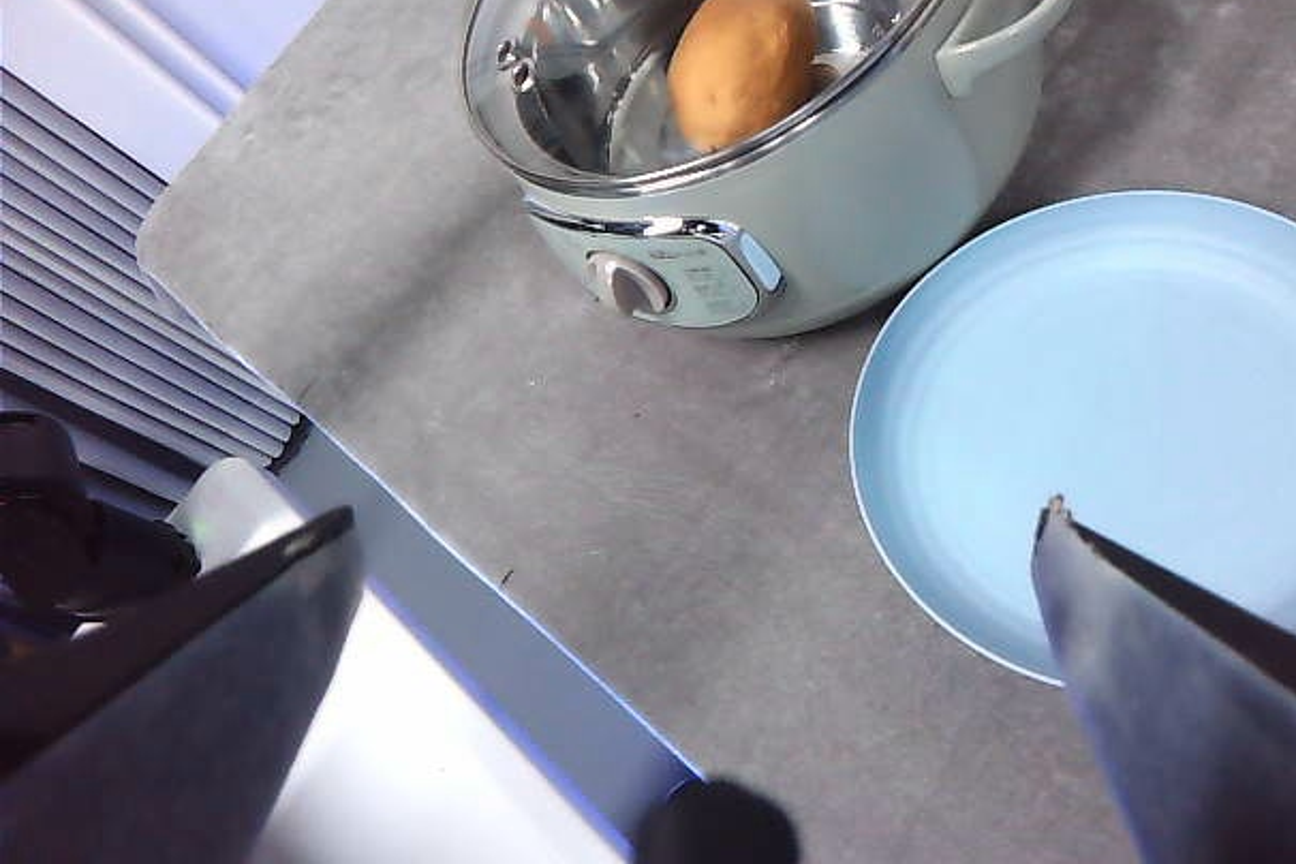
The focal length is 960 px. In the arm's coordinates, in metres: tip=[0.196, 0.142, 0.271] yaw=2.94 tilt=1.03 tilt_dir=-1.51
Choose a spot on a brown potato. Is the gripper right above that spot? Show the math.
Brown potato: at (745, 56)
Spot straight below the gripper: (987, 826)
Offset right in the picture ≈ -0.041 m
Offset up in the picture ≈ 0.292 m
Picture right, in the arm's axes = (cos(yaw), sin(yaw)) = (cos(2.94), sin(2.94)) = (-0.980, 0.200)
Picture up, in the arm's axes = (-sin(yaw), cos(yaw)) = (-0.200, -0.980)
Move = offset right * picture right + offset up * picture up = -0.041 * (-0.980, 0.200) + 0.292 * (-0.200, -0.980) = (-0.018, -0.294) m
Target = tip + move = (0.196, 0.142) + (-0.018, -0.294) = (0.178, -0.152) m
Distance to move = sqrt((-0.018)^2 + (-0.294)^2) = 0.295 m
Lined up (within 0.02 m)? 0.295 >= 0.02, so no
